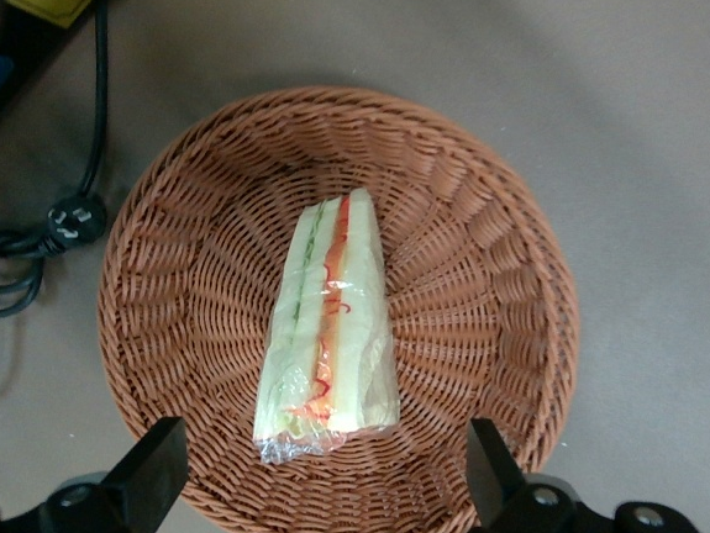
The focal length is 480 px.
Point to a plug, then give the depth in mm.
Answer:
(78, 223), 339 mm

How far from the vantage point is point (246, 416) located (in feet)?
1.132

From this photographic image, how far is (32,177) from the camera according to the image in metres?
0.369

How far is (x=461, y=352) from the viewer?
1.004 ft

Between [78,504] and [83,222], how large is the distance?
0.933ft

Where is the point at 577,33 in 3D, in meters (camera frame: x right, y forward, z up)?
(0.133, 0.284, 0.140)

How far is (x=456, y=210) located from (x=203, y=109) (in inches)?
7.40

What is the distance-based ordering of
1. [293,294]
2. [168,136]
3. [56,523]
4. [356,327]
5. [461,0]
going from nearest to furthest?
1. [56,523]
2. [356,327]
3. [293,294]
4. [461,0]
5. [168,136]

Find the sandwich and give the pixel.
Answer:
(329, 334)

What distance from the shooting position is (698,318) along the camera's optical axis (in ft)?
0.956

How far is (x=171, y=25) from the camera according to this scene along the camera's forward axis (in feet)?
1.088

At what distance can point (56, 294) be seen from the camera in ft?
1.244

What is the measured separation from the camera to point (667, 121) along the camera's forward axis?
28.1 centimetres

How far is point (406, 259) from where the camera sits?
0.992 feet

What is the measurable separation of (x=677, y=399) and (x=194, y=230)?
0.335m

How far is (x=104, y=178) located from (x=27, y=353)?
162mm

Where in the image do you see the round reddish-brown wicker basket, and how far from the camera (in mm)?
(485, 241), 288 mm

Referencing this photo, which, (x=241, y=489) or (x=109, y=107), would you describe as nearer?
(x=241, y=489)

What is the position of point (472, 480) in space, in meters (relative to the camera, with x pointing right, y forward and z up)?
(0.034, 0.136, -0.062)

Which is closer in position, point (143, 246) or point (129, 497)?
point (129, 497)
